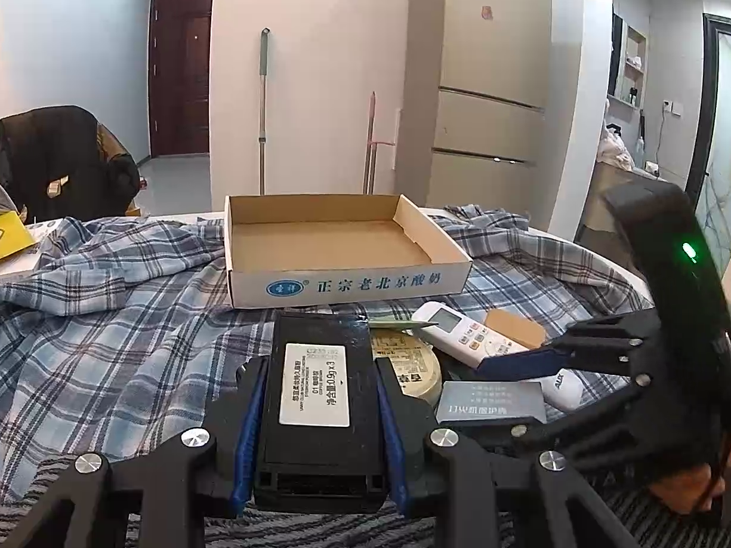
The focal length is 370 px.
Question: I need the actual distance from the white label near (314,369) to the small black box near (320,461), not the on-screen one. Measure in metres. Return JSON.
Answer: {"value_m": 0.031}

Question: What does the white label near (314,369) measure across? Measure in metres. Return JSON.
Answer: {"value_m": 0.018}

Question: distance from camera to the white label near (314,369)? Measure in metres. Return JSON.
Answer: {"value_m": 0.107}

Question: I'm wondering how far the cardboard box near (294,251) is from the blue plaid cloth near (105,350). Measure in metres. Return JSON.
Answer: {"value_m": 0.232}

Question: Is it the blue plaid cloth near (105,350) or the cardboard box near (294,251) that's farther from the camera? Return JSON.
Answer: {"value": "cardboard box"}

